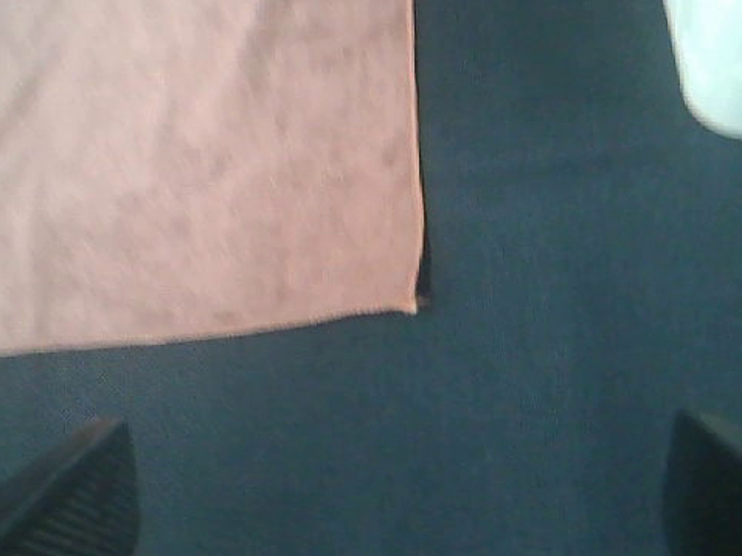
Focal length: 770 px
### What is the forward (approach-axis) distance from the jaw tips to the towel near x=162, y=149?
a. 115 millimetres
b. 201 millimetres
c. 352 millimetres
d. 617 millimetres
c. 352 millimetres

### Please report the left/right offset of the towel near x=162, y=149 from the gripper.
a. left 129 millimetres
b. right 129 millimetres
a. left 129 millimetres

